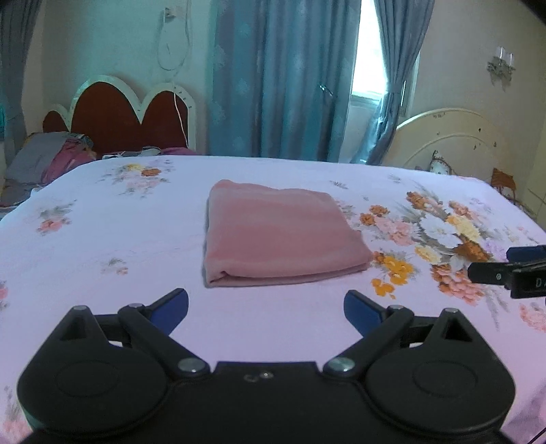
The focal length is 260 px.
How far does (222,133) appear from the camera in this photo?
4.845 ft

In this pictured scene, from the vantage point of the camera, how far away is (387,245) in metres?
0.457

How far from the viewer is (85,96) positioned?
48.86 inches

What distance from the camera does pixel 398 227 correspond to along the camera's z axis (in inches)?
20.54

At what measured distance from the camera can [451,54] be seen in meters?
1.138

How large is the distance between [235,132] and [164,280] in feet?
4.311

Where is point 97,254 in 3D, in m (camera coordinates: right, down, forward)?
(-0.302, 0.038, 0.373)

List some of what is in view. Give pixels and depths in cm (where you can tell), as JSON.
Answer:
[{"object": "pink garment", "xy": [280, 232]}, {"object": "floral bed sheet", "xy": [102, 239], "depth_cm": 40.7}, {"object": "cream headboard", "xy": [454, 143], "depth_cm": 147.4}, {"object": "red headboard", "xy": [126, 120], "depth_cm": 138.7}]

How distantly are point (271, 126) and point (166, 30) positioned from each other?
96.9cm

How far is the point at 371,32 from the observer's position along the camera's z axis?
43.74 inches

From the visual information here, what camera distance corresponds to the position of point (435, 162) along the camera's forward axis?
1.513 m

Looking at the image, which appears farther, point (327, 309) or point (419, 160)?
point (419, 160)

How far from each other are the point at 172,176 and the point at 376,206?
0.544 meters

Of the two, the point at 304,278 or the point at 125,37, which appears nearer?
the point at 304,278

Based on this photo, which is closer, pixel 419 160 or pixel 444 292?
pixel 444 292

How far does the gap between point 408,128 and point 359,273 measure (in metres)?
1.571

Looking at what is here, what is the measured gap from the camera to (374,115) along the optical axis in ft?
4.830

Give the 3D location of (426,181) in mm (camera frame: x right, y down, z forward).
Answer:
(581, -188, 785)
